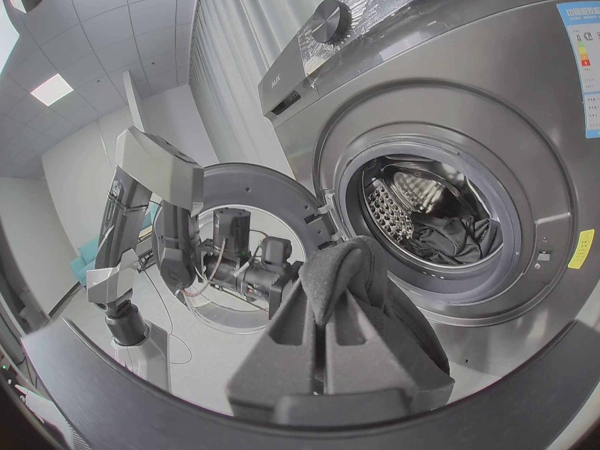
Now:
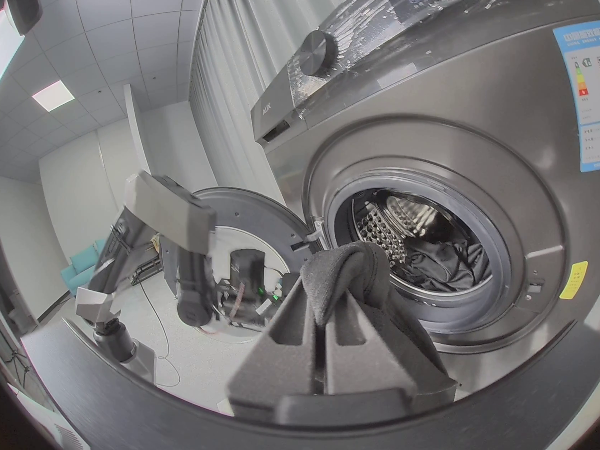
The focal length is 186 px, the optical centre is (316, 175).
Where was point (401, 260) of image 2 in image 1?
[408, 235]
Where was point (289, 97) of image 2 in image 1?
[300, 67]
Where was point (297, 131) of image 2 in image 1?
[308, 101]
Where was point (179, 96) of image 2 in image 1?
[179, 80]
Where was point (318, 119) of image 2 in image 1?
[330, 88]
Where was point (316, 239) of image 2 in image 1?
[327, 212]
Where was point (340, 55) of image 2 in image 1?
[354, 22]
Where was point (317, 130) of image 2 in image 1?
[329, 99]
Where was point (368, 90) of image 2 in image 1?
[382, 56]
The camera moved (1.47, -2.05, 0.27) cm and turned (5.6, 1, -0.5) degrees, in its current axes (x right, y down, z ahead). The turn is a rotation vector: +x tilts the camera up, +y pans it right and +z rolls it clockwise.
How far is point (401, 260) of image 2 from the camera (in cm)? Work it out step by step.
In image 1: (408, 235)
Lens distortion: too large to triangulate
Estimated depth ≈ 46.9 cm
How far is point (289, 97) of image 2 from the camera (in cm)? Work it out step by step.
In image 1: (300, 67)
Lens distortion: too large to triangulate
Estimated depth ≈ 29.2 cm
